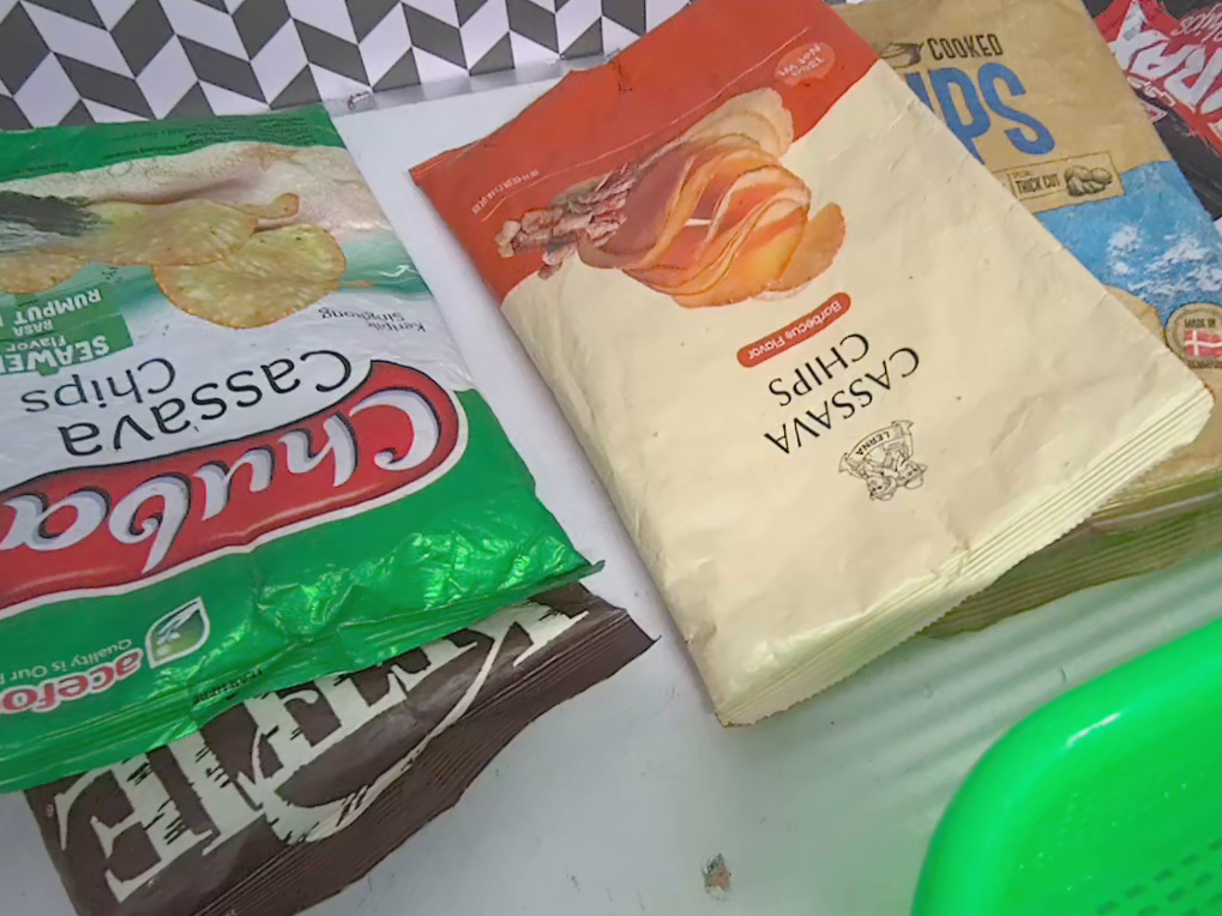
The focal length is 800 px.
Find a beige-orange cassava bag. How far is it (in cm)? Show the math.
Pixel: (861, 391)
Opposite edges: (587, 448), (1008, 194)
Span in pixels = √((1008 − 587)² + (448 − 194)²) = 492 px
True span ≈ 19.2 cm
Distance = focal length × true span ÷ span in pixels = 800 × 19.2 ÷ 492 = 31.2 cm
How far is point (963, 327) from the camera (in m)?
0.308
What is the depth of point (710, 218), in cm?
34.4
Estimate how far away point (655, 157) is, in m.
0.363
